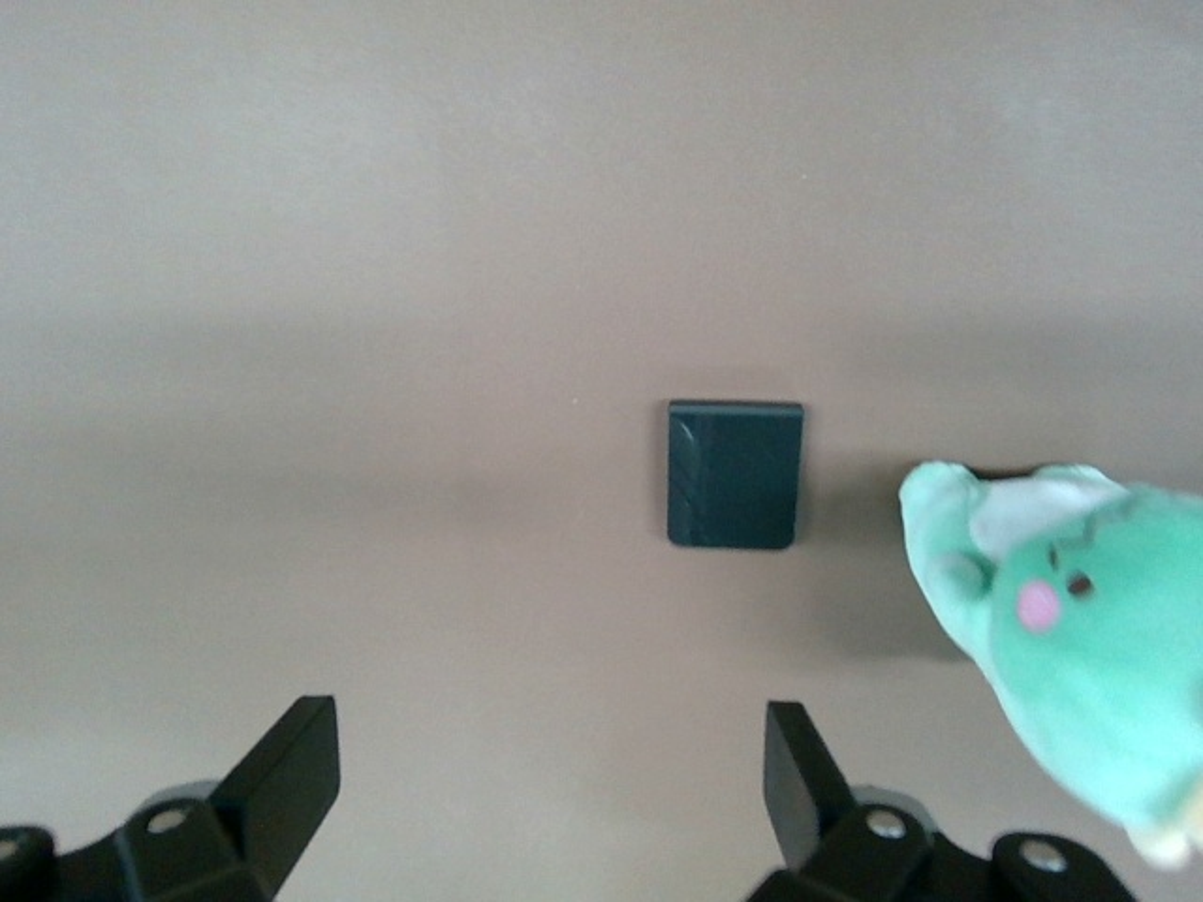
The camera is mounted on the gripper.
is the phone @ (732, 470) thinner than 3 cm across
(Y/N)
N
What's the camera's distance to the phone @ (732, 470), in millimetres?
404 mm
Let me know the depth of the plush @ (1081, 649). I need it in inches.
9.6 in
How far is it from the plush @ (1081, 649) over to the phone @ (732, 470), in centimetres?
19.3 cm
